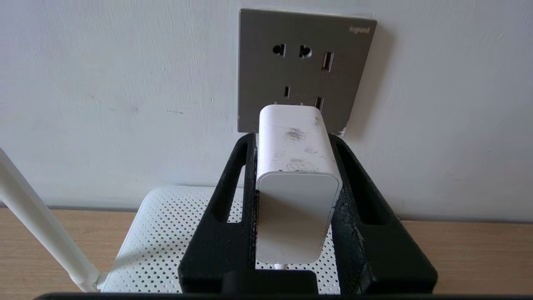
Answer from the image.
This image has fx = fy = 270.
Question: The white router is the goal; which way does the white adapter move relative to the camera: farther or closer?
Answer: Farther.

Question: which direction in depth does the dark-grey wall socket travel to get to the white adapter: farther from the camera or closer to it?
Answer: Closer.

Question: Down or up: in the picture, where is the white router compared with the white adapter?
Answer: Down.

